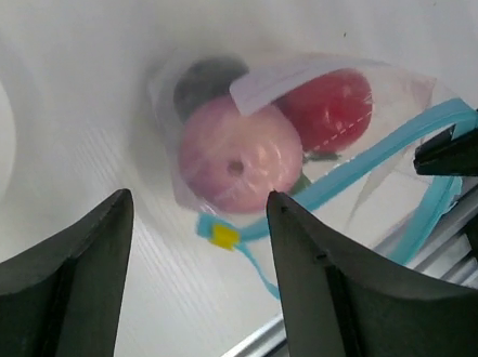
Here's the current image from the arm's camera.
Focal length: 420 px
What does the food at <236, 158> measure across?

About 81 millimeters, judging by the image.

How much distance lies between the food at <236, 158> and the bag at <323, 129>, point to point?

75 millimeters or so.

